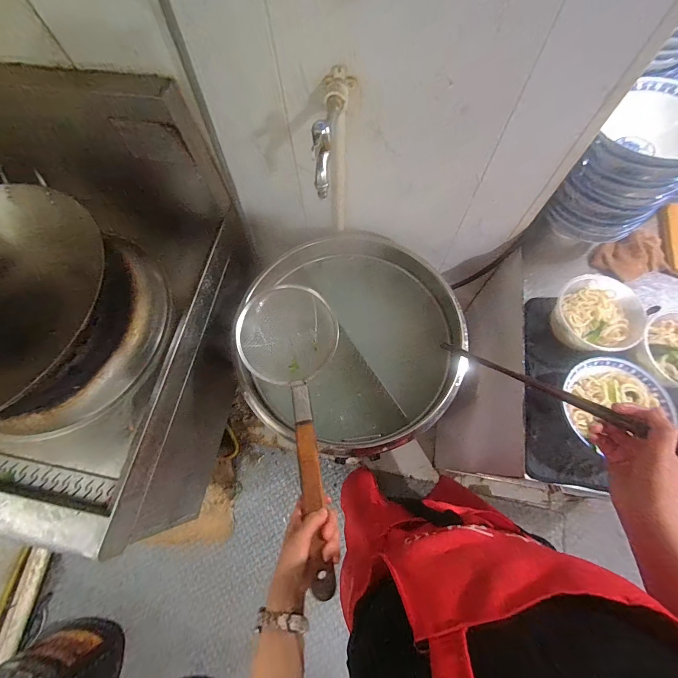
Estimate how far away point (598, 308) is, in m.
0.673
